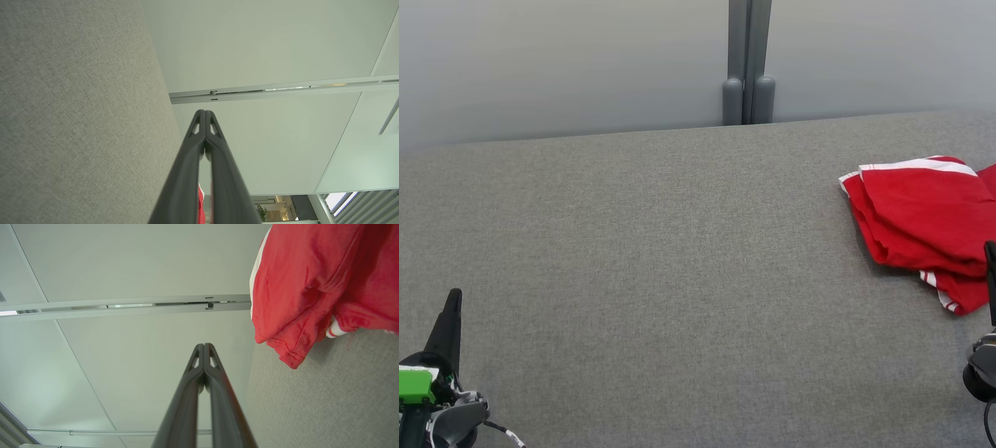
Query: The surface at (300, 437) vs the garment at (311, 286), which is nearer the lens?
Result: The garment at (311, 286)
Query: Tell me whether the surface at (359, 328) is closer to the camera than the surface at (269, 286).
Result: Yes
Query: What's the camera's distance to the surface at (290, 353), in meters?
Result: 0.159 m
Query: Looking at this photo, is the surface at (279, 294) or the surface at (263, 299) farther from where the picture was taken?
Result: The surface at (263, 299)
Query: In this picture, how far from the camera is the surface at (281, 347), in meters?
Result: 0.170 m
